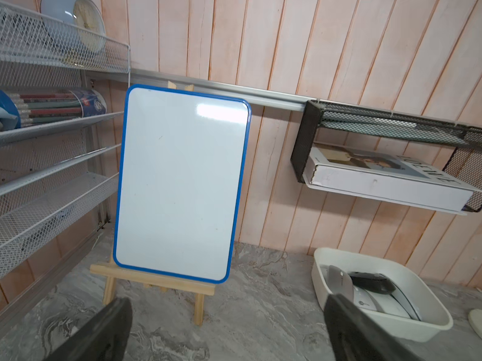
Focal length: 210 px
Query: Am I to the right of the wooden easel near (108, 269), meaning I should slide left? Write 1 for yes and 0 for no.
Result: 1
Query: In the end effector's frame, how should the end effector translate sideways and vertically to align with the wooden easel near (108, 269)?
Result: left 208 mm; down 194 mm
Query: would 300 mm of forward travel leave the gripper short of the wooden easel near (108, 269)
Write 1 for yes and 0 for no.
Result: 0
